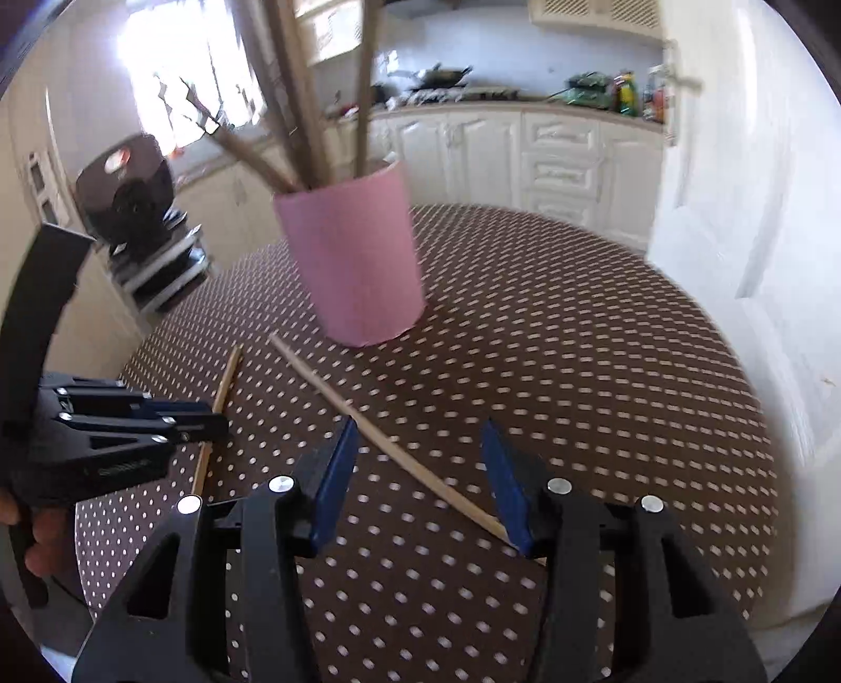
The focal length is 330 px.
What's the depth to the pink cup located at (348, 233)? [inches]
Around 6.4 inches
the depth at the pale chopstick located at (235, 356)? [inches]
Around 9.1 inches
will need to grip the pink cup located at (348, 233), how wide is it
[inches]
Around 2.9 inches
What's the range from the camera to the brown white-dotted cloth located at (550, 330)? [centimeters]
Around 21.2 centimeters
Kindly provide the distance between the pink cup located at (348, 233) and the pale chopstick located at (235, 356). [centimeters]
Around 14.6 centimeters
